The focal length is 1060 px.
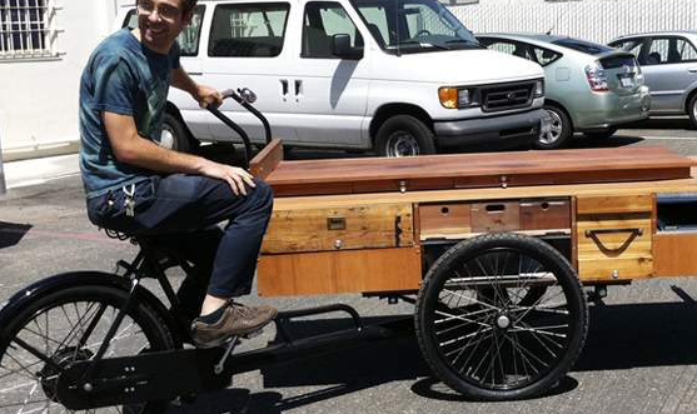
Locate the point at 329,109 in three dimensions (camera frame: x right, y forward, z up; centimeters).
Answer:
(-21, 1168, 108)

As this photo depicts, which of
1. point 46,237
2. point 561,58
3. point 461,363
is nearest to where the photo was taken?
point 461,363

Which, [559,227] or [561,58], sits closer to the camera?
[559,227]

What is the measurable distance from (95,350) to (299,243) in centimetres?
96

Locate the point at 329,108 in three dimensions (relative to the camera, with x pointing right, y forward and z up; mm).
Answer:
(-206, 11676, 1090)

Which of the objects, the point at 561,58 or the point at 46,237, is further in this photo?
the point at 561,58

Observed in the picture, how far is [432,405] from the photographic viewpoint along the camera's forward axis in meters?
4.60

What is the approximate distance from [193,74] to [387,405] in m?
8.63

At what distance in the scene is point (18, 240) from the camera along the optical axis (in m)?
9.14

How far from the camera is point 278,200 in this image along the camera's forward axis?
15.5 ft

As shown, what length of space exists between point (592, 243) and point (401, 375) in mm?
1163

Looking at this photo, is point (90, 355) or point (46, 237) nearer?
point (90, 355)

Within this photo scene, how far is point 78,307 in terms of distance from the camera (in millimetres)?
4027

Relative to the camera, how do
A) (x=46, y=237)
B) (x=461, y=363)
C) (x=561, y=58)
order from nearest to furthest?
(x=461, y=363) → (x=46, y=237) → (x=561, y=58)

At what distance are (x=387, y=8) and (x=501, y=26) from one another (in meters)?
12.3

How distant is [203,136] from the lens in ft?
42.0

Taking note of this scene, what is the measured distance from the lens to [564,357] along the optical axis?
4.47 metres

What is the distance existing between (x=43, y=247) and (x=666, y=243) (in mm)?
5786

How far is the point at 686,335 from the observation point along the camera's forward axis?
5481mm

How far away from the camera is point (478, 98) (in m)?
11.0

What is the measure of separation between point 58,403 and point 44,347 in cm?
23

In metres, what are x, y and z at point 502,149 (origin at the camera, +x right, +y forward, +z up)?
(1.72, 11.75, 0.65)

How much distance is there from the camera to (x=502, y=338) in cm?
463
